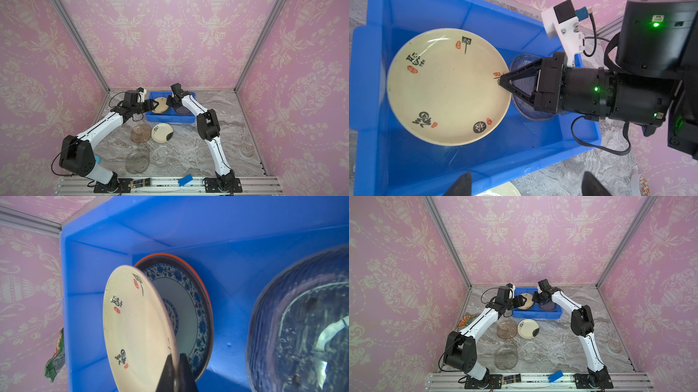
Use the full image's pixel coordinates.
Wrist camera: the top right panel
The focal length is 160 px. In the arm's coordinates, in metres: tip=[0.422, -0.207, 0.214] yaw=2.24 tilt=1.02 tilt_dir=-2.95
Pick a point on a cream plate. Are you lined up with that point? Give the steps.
Cream plate: at (447, 87)
Spot straight below the gripper: (445, 169)
Error right in the picture ≈ -0.024 m
Error up in the picture ≈ 0.102 m
Picture right, in the arm's axes = (cos(yaw), sin(yaw)) = (cos(2.24), sin(2.24)) = (-0.620, 0.784)
Picture up, in the arm's axes = (-sin(yaw), cos(yaw)) = (-0.784, -0.620)
Move = error right · picture right + error up · picture up = -0.024 · (-0.620, 0.784) + 0.102 · (-0.784, -0.620) = (-0.065, -0.082) m
Goal = tip + move = (0.422, -0.207) + (-0.065, -0.082) = (0.357, -0.289) m
Length of the move = √((-0.065)² + (-0.082)²) = 0.105 m
Lined up (within 0.02 m)? 0.105 ≥ 0.02, so no
